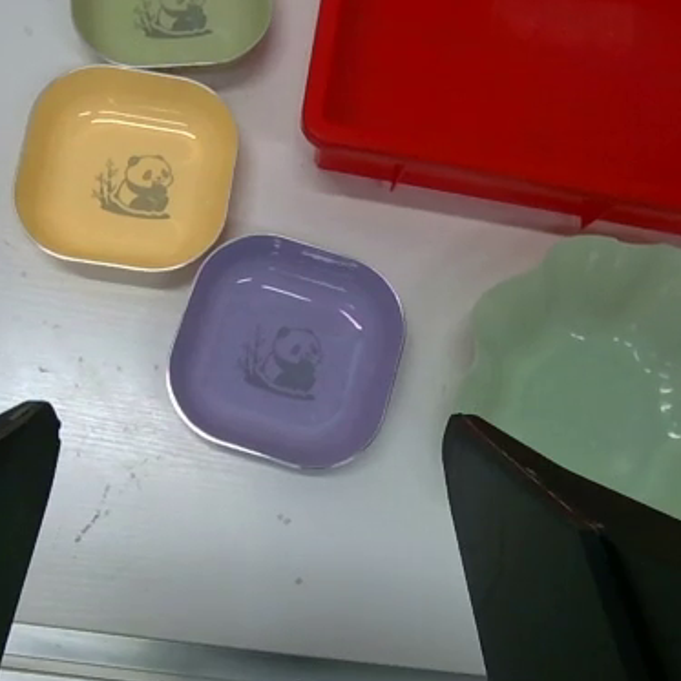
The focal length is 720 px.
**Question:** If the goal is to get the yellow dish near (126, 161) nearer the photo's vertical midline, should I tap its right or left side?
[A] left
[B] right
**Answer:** [A] left

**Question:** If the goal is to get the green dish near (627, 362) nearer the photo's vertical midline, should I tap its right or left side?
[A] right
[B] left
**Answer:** [A] right

